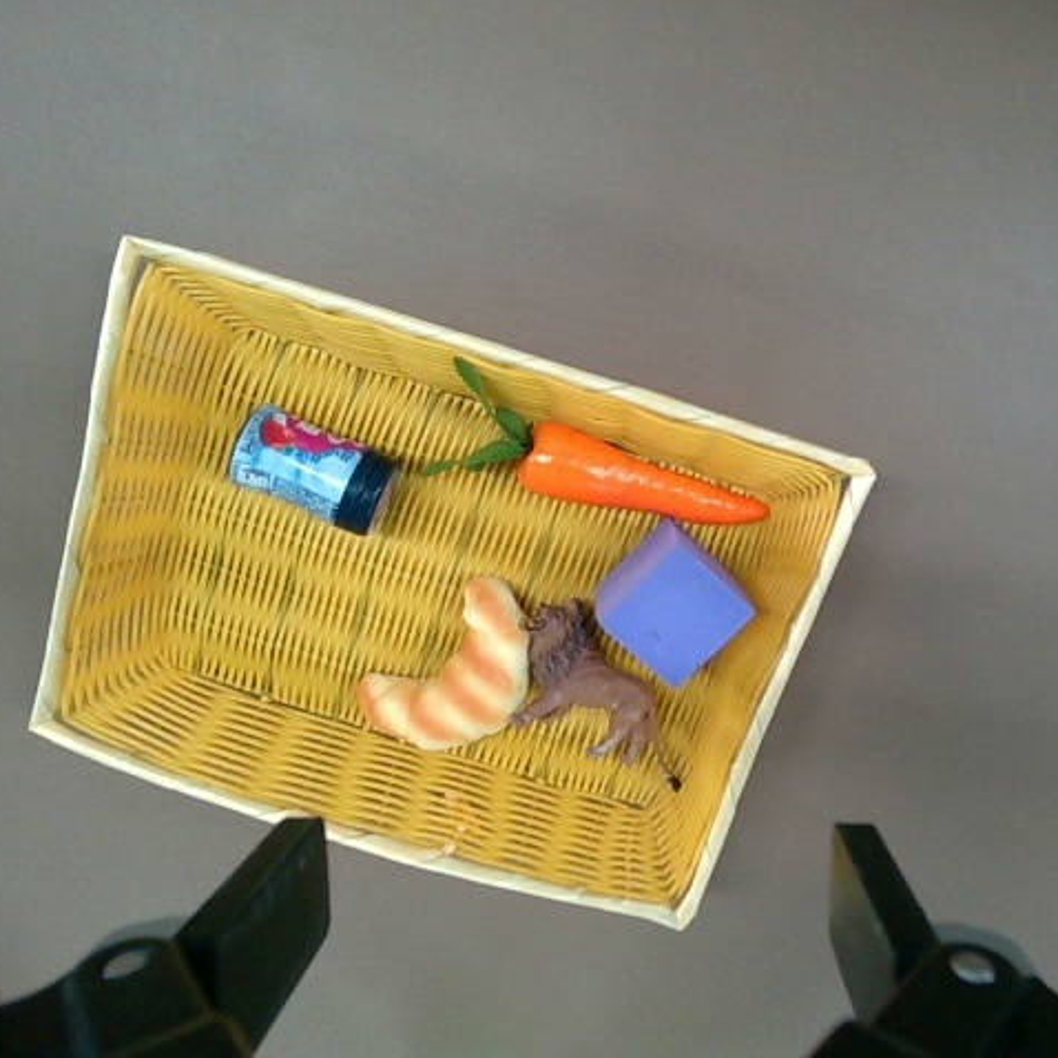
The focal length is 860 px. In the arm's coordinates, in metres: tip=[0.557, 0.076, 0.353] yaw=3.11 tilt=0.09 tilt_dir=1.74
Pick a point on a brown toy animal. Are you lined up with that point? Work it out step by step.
Brown toy animal: at (574, 676)
Going straight down, the gripper lands at: (609, 511)
Gap right in the image: about -0.022 m
Gap up in the image: about -0.092 m
Image right, in the arm's axes = (cos(yaw), sin(yaw)) = (cos(3.11), sin(3.11)) = (-1.000, 0.032)
Image up, in the arm's axes = (-sin(yaw), cos(yaw)) = (-0.032, -1.000)
Move = gap right * image right + gap up * image up = -0.022 * (-1.000, 0.032) + (-0.092) * (-0.032, -1.000) = (0.025, 0.091) m
Target = tip + move = (0.557, 0.076) + (0.025, 0.091) = (0.582, 0.167) m
Distance to move = sqrt(0.025^2 + 0.091^2) = 0.094 m
Lined up (within 0.02 m)? 0.094 >= 0.02, so no
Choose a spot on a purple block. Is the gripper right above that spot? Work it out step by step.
Purple block: at (671, 603)
Going straight down, the gripper lands at: (609, 511)
Gap right in the image: about 0.033 m
Gap up in the image: about -0.039 m
Image right, in the arm's axes = (cos(yaw), sin(yaw)) = (cos(3.11), sin(3.11)) = (-1.000, 0.032)
Image up, in the arm's axes = (-sin(yaw), cos(yaw)) = (-0.032, -1.000)
Move = gap right * image right + gap up * image up = 0.033 * (-1.000, 0.032) + (-0.039) * (-0.032, -1.000) = (-0.032, 0.040) m
Target = tip + move = (0.557, 0.076) + (-0.032, 0.040) = (0.525, 0.116) m
Distance to move = sqrt((-0.032)^2 + 0.040^2) = 0.051 m
Lined up (within 0.02 m)? 0.051 >= 0.02, so no
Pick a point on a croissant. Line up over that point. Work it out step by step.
Croissant: at (450, 709)
Going straight down, the gripper lands at: (609, 511)
Gap right in the image: about -0.094 m
Gap up in the image: about -0.110 m
Image right, in the arm's axes = (cos(yaw), sin(yaw)) = (cos(3.11), sin(3.11)) = (-1.000, 0.032)
Image up, in the arm's axes = (-sin(yaw), cos(yaw)) = (-0.032, -1.000)
Move = gap right * image right + gap up * image up = -0.094 * (-1.000, 0.032) + (-0.110) * (-0.032, -1.000) = (0.098, 0.107) m
Target = tip + move = (0.557, 0.076) + (0.098, 0.107) = (0.655, 0.183) m
Distance to move = sqrt(0.098^2 + 0.107^2) = 0.145 m
Lined up to begin with (within 0.02 m)? 0.145 >= 0.02, so no
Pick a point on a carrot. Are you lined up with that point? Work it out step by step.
Carrot: at (567, 465)
Going straight down, the gripper lands at: (609, 511)
Gap right in the image: about -0.022 m
Gap up in the image: about 0.031 m
Image right, in the arm's axes = (cos(yaw), sin(yaw)) = (cos(3.11), sin(3.11)) = (-1.000, 0.032)
Image up, in the arm's axes = (-sin(yaw), cos(yaw)) = (-0.032, -1.000)
Move = gap right * image right + gap up * image up = -0.022 * (-1.000, 0.032) + 0.031 * (-0.032, -1.000) = (0.021, -0.032) m
Target = tip + move = (0.557, 0.076) + (0.021, -0.032) = (0.578, 0.044) m
Distance to move = sqrt(0.021^2 + (-0.032)^2) = 0.038 m
Lined up (within 0.02 m)? 0.038 >= 0.02, so no
